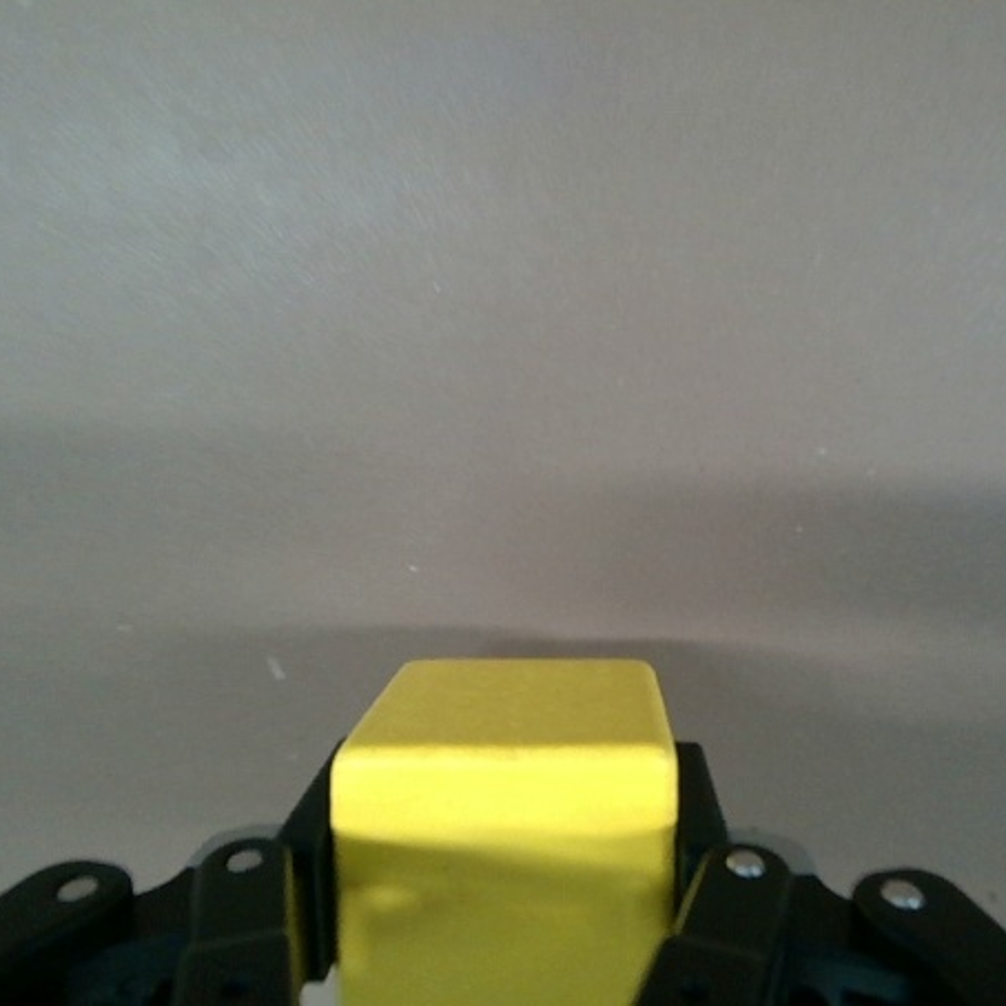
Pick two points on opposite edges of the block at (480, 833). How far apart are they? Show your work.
True size: about 4.9 cm
Edge pixels: (335, 833), (672, 833)
Size in pixels = 672 - 335 = 337 px
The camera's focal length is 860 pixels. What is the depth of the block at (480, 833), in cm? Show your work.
Distance = focal length * true size / size in pixels = 860 * 4.9 / 337 = 12.5 cm
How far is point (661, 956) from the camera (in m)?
0.090
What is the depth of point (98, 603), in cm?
21.0
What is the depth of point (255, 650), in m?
0.210
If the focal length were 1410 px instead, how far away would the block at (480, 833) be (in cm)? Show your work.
Distance = focal length * true size / size in pixels = 1410 * 4.9 / 337 = 20.5 cm
